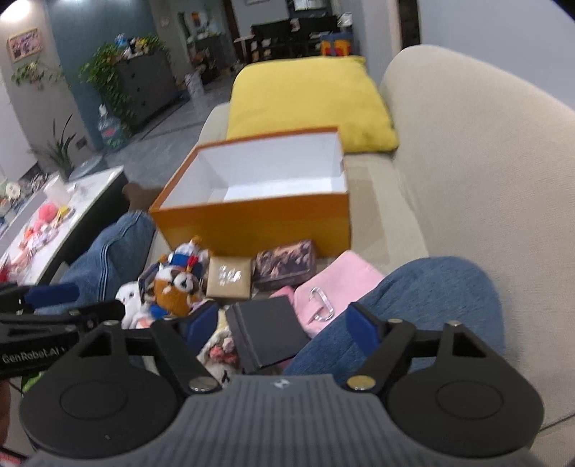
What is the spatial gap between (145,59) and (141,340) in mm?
3371

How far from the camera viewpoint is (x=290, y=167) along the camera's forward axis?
0.543m

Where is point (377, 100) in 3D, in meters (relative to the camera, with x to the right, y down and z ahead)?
(0.250, -0.357, 0.595)

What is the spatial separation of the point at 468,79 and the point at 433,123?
0.118 metres

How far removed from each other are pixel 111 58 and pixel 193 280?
2.970 metres

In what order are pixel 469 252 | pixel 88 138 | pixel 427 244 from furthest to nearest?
pixel 88 138, pixel 427 244, pixel 469 252

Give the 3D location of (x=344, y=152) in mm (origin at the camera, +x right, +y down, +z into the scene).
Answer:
(158, -212, 629)

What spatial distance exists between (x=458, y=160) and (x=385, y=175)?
21.9 cm

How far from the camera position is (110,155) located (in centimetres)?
222.5

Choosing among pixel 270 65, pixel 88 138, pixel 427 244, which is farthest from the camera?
pixel 88 138

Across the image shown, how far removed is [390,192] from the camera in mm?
512

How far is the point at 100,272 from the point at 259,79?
2.088ft

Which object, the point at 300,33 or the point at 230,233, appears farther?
the point at 300,33

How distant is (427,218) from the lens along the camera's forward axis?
413 millimetres

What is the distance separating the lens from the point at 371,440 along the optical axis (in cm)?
3.6

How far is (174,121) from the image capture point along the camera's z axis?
7.951 feet

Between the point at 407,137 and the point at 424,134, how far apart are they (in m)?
0.071

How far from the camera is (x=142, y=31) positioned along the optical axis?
7.622 ft

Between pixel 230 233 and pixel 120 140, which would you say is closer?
pixel 230 233

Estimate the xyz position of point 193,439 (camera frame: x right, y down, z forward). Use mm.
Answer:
(-16, 37, 37)

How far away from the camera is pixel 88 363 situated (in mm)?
52

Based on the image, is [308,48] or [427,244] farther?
[308,48]

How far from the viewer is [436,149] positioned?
39.8 centimetres
